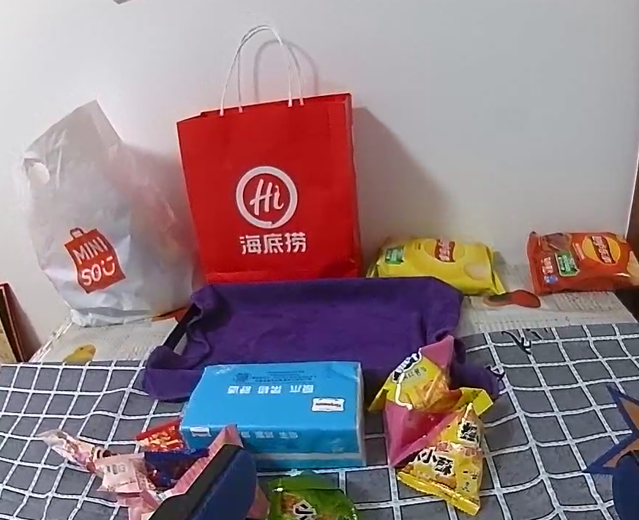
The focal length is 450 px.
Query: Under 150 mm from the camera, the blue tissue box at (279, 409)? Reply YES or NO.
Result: NO.
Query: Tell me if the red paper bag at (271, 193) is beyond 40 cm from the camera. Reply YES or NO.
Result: YES.
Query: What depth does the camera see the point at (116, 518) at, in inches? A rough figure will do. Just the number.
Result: 13
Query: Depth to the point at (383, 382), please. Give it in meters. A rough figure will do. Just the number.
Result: 0.41
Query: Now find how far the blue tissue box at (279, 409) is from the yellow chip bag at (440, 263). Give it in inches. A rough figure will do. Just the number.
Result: 14
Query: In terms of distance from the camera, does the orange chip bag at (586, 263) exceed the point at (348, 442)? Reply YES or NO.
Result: YES.
